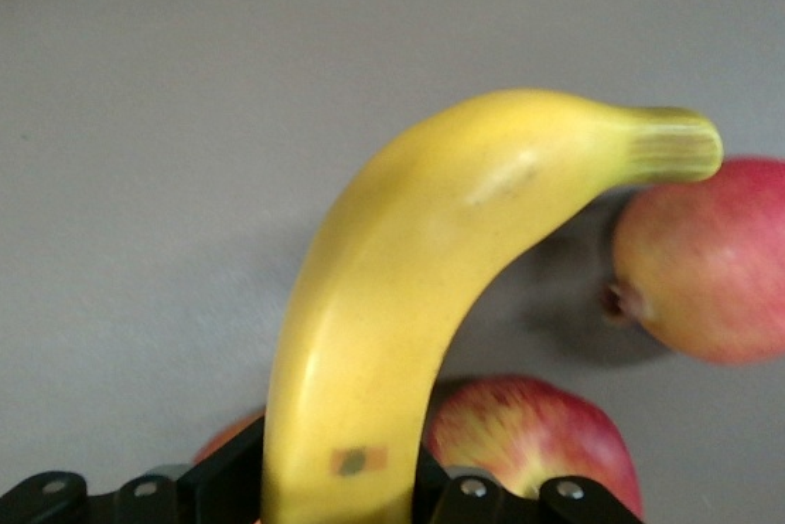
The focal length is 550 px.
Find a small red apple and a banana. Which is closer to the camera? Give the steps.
Small red apple: pixel (521, 428), depth: about 17.9 cm
Banana: pixel (477, 183), depth: about 10.6 cm
Comparison: 10.6 < 17.9
Closer: banana
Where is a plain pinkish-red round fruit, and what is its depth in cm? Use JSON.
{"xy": [713, 254], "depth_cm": 17.4}
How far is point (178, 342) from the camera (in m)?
0.249
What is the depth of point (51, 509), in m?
0.097
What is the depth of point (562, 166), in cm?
11.0
